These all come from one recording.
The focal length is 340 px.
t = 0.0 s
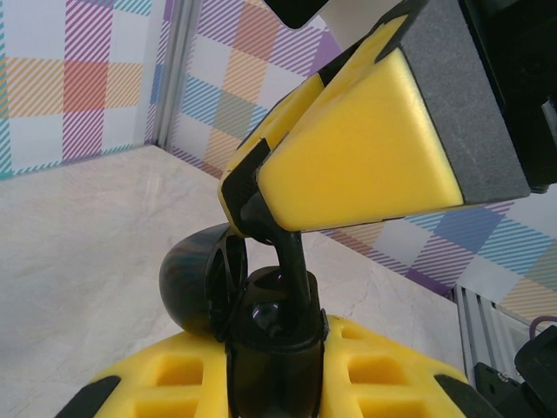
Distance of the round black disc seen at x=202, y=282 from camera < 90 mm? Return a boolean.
True
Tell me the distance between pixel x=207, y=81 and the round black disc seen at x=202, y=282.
768 mm
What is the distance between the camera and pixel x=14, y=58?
476 mm
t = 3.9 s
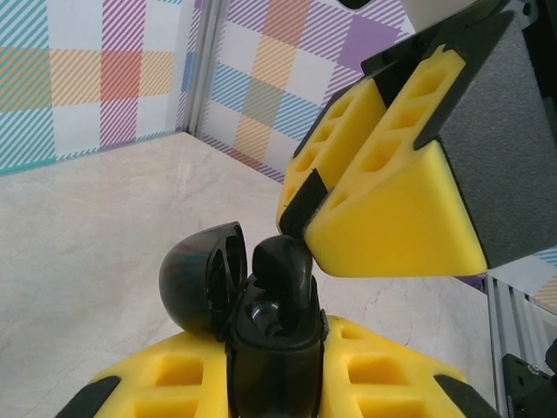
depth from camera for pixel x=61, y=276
377 mm
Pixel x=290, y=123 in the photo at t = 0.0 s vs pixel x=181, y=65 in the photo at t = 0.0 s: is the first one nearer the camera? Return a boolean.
True
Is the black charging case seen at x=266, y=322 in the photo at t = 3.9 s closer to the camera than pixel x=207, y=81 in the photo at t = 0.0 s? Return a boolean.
True
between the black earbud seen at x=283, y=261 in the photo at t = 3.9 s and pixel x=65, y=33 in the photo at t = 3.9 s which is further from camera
Pixel x=65, y=33 in the photo at t = 3.9 s
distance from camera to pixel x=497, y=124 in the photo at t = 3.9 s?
72 mm
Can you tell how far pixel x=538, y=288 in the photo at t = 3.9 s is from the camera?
632 mm
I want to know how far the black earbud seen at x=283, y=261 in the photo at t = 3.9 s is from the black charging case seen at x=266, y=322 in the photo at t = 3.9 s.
16 mm
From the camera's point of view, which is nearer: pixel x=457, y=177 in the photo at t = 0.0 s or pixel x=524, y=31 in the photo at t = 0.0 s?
Pixel x=457, y=177 in the photo at t = 0.0 s
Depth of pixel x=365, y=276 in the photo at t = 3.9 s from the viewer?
87 mm
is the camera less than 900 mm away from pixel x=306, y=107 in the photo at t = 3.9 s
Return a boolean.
True
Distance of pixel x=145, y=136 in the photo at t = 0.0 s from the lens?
802 mm
